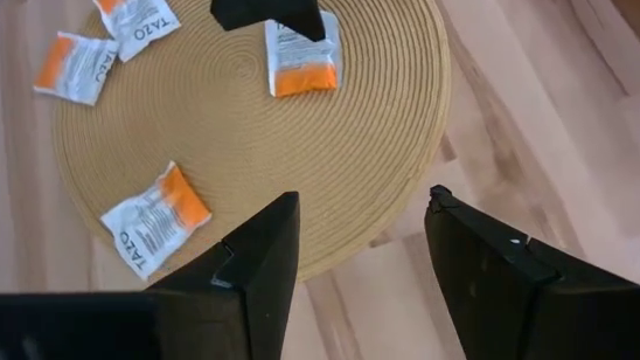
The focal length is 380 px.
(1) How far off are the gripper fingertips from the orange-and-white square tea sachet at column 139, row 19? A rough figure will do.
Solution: about 35cm
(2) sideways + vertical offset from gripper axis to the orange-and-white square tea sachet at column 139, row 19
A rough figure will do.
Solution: left by 20cm / up by 4cm
